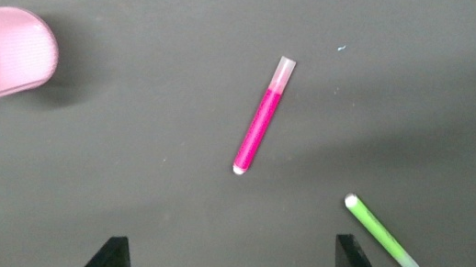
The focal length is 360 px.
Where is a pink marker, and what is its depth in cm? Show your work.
Location: (263, 127)
Edges: (237, 173), (289, 59)
Apparent span = sqrt((289 - 237)^2 + (173 - 59)^2) = 125 px
True span ≈ 13.5 cm
Distance = focal length * true span / apparent span = 360 * 13.5 / 125 = 38.9 cm
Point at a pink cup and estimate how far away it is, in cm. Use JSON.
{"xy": [1, 57], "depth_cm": 27.7}
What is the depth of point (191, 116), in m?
0.379
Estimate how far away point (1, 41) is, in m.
0.280
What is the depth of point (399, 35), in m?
0.357
